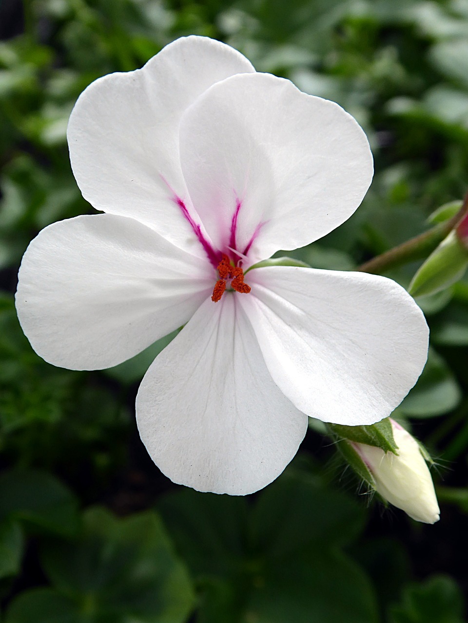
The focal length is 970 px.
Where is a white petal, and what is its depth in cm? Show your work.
Pixel: (144, 133)
Edges: (108, 211), (193, 36)
Size in the image = √((193 - 108)² + (211 - 36)²) = 195 px
Actual size ≈ 2.0 cm
Distance from the camera = focal length × actual size / size in the image = 970 × 2.0 / 195 = 9.9 cm
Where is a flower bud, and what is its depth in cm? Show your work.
Pixel: (402, 476)
Edges: (365, 444), (434, 522)
Size in the image = √((434 - 365)² + (522 - 444)²) = 104 px
Actual size ≈ 1.1 cm
Distance from the camera = focal length × actual size / size in the image = 970 × 1.1 / 104 = 10.3 cm
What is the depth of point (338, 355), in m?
0.101
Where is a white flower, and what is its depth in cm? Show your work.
Pixel: (169, 261)
Edges: (147, 64), (287, 460)
Size in the image = √((287 - 147)² + (460 - 64)²) = 420 px
Actual size ≈ 4.4 cm
Distance from the camera = focal length × actual size / size in the image = 970 × 4.4 / 420 = 10.2 cm
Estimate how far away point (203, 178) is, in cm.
10.3
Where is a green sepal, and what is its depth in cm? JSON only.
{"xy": [369, 435], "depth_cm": 10.7}
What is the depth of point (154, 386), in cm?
10.6
